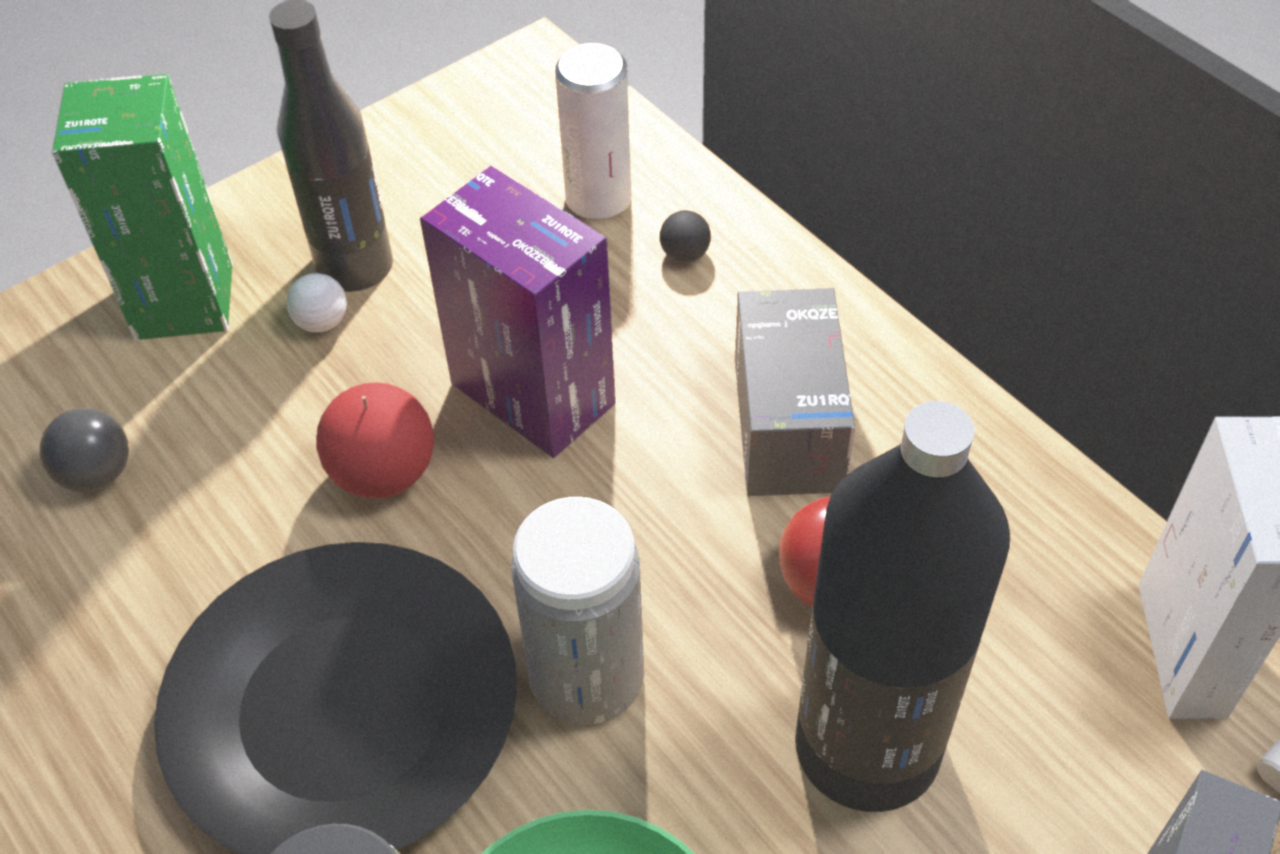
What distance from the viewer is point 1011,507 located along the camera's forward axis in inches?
39.42

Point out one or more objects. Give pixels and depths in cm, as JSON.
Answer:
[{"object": "jar", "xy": [580, 609], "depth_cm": 80.3}, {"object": "plate", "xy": [335, 698], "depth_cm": 92.2}]

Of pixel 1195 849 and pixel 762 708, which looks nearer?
pixel 1195 849

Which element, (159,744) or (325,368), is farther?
(325,368)

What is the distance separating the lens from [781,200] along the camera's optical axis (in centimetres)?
154.8

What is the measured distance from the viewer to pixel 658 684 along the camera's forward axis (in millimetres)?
927

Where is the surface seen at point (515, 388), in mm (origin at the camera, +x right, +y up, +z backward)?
(-83, 26, -1004)

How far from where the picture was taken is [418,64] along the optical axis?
2.342 m

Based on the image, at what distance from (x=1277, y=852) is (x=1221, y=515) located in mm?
186

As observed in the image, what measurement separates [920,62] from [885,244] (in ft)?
0.730

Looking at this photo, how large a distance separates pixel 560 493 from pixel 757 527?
0.135 metres

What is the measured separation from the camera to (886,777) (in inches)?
32.90

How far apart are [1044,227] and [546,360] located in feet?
1.649

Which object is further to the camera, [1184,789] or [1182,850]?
[1184,789]

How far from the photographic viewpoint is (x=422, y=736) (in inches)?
35.62

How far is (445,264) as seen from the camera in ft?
3.147

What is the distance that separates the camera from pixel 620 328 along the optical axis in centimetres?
110.5

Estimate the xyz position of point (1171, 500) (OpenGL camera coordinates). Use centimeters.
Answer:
(45.7, -6.3, -129.3)
